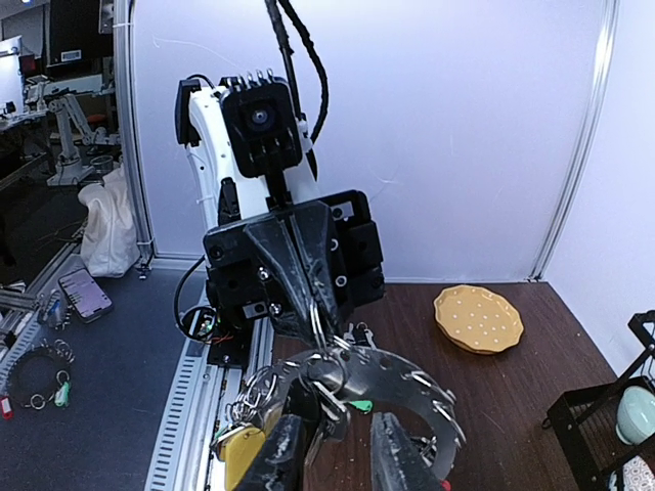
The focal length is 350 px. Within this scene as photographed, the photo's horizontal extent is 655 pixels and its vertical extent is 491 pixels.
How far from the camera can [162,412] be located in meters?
0.432

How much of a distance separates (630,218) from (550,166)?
0.783 feet

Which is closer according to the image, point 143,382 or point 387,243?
point 143,382

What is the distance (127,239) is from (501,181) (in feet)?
2.792

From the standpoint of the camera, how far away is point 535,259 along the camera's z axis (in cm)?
84.7

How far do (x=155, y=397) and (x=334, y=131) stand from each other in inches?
22.58

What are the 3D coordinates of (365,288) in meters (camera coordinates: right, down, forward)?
(0.021, 0.028, 0.209)

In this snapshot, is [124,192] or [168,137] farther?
[124,192]

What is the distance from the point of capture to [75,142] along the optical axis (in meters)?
1.030

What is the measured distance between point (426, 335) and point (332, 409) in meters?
0.560

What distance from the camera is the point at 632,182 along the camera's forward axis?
1.766ft

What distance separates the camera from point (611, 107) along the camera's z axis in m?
0.579

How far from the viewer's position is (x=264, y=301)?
18.8 cm

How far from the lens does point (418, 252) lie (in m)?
0.807

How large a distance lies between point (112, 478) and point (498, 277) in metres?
0.949

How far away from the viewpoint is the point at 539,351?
0.595 meters

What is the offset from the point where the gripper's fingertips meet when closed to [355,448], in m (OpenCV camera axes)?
(0.031, 0.233, 0.334)

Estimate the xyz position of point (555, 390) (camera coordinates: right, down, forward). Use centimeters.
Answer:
(41.2, 27.3, 51.0)

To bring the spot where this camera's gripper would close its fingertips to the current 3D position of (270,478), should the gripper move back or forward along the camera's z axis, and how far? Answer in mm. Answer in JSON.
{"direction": "back", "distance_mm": 32}

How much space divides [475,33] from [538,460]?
2.505ft

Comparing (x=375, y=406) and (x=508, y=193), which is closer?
(x=375, y=406)

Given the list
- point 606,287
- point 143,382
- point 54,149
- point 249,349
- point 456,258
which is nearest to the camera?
point 143,382

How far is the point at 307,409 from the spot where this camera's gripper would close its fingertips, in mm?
21

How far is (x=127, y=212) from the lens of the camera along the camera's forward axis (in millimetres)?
674

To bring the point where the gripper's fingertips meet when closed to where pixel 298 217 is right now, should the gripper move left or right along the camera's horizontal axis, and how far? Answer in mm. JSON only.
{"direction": "left", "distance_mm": 19}

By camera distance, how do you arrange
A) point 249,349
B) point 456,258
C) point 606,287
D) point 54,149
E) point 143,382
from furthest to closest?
1. point 54,149
2. point 456,258
3. point 606,287
4. point 249,349
5. point 143,382

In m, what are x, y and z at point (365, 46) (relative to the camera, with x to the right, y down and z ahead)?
(0.063, -0.363, 0.573)
